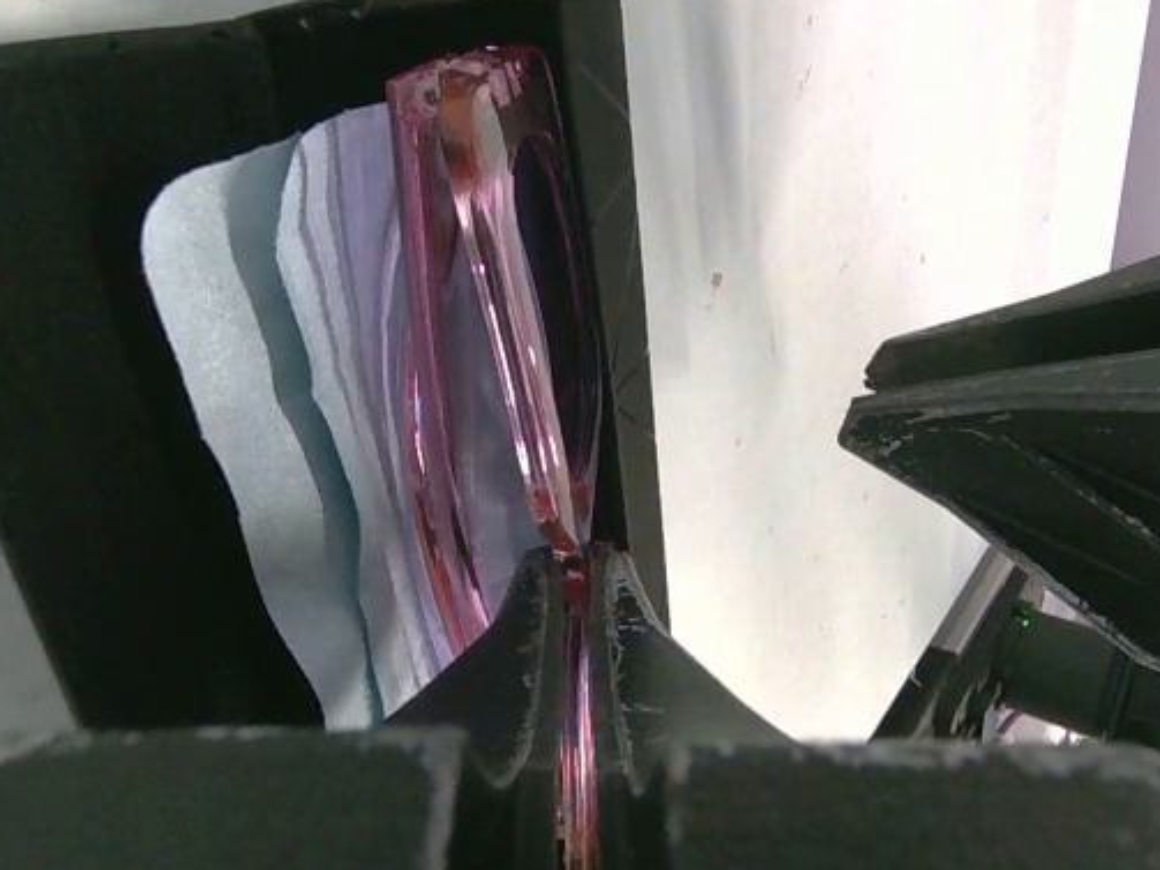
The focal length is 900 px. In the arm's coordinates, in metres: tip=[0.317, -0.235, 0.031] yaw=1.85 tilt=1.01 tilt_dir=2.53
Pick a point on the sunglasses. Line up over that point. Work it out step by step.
Sunglasses: pixel (501, 342)
Going straight down, the gripper lands at: (478, 514)
Offset right in the image ≈ -0.016 m (measured in the arm's xy plane; from this camera angle, the point appears right of the landing spot)
Offset up in the image ≈ 0.037 m
Image right, in the arm's axes = (cos(yaw), sin(yaw)) = (cos(1.85), sin(1.85)) = (-0.276, 0.961)
Image up, in the arm's axes = (-sin(yaw), cos(yaw)) = (-0.961, -0.276)
Move = offset right * image right + offset up * image up = -0.016 * (-0.276, 0.961) + 0.037 * (-0.961, -0.276) = (-0.031, -0.026) m
Goal = tip + move = (0.317, -0.235) + (-0.031, -0.026) = (0.286, -0.261) m
Length of the move = sqrt((-0.031)^2 + (-0.026)^2) = 0.040 m
Lined up to begin with (within 0.02 m)? 0.040 >= 0.02, so no
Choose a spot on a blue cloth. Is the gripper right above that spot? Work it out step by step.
Blue cloth: pixel (236, 411)
Going straight down, the gripper lands at: (478, 514)
Offset right in the image ≈ -0.050 m
Offset up in the image ≈ 0.033 m
Image right, in the arm's axes = (cos(yaw), sin(yaw)) = (cos(1.85), sin(1.85)) = (-0.276, 0.961)
Image up, in the arm's axes = (-sin(yaw), cos(yaw)) = (-0.961, -0.276)
Move = offset right * image right + offset up * image up = -0.050 * (-0.276, 0.961) + 0.033 * (-0.961, -0.276) = (-0.018, -0.057) m
Goal = tip + move = (0.317, -0.235) + (-0.018, -0.057) = (0.299, -0.292) m
Length of the move = sqrt((-0.018)^2 + (-0.057)^2) = 0.060 m
Lined up (within 0.02 m)? 0.060 >= 0.02, so no
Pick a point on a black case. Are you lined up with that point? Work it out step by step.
Black case: pixel (28, 342)
Going straight down, the gripper lands at: (478, 514)
Offset right in the image ≈ -0.070 m
Offset up in the image ≈ 0.044 m
Image right, in the arm's axes = (cos(yaw), sin(yaw)) = (cos(1.85), sin(1.85)) = (-0.276, 0.961)
Image up, in the arm's axes = (-sin(yaw), cos(yaw)) = (-0.961, -0.276)
Move = offset right * image right + offset up * image up = -0.070 * (-0.276, 0.961) + 0.044 * (-0.961, -0.276) = (-0.023, -0.079) m
Goal = tip + move = (0.317, -0.235) + (-0.023, -0.079) = (0.294, -0.314) m
Length of the move = sqrt((-0.023)^2 + (-0.079)^2) = 0.082 m
Lined up (within 0.02 m)? 0.082 >= 0.02, so no
